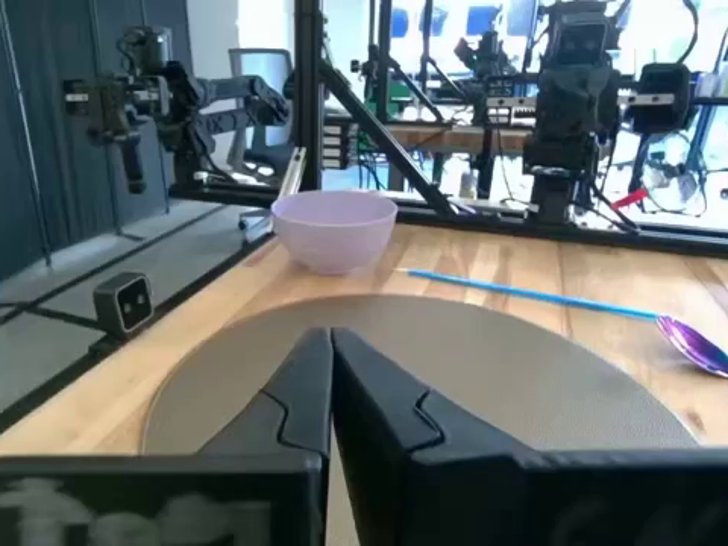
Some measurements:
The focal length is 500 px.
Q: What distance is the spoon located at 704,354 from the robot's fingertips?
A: 43.8 cm.
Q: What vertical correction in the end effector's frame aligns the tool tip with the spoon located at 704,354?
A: Down by 14.9 cm.
